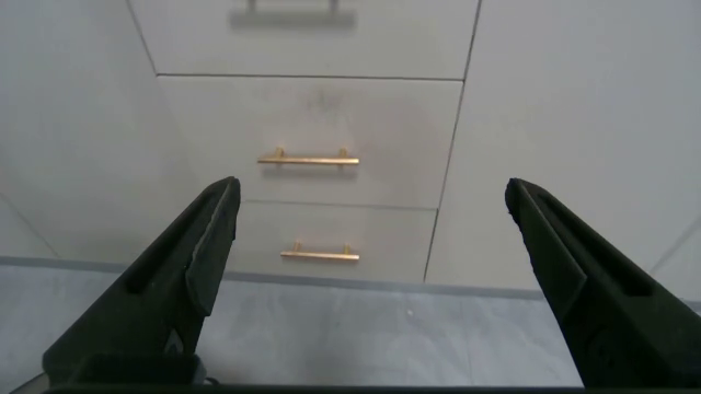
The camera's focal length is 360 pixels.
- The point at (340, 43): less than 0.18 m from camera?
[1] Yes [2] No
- 2
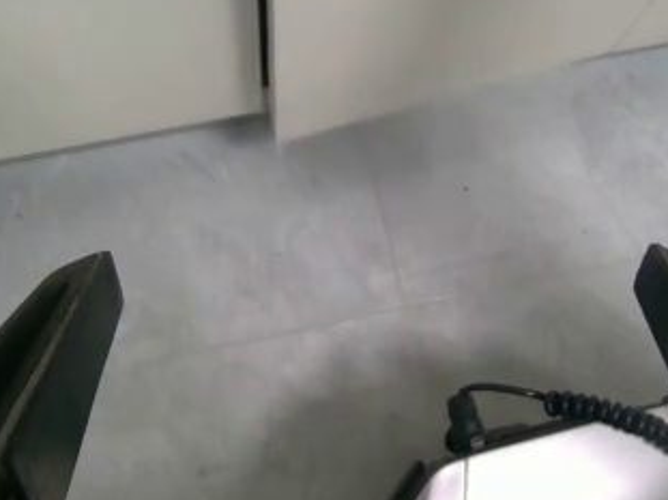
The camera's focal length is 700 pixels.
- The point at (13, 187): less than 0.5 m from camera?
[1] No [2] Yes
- 1
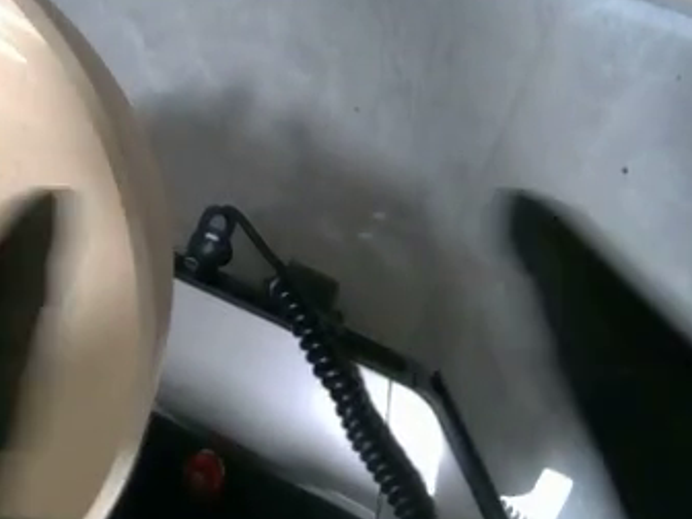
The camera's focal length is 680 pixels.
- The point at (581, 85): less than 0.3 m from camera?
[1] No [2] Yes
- 1
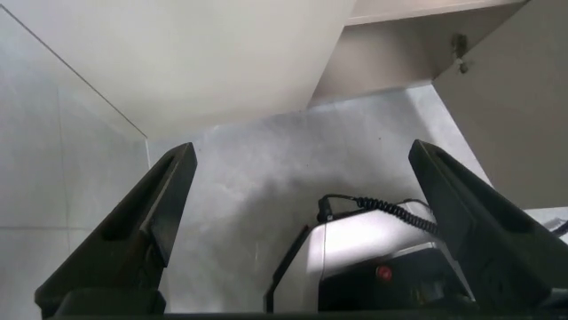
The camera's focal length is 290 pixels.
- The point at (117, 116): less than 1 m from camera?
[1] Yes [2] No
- 1
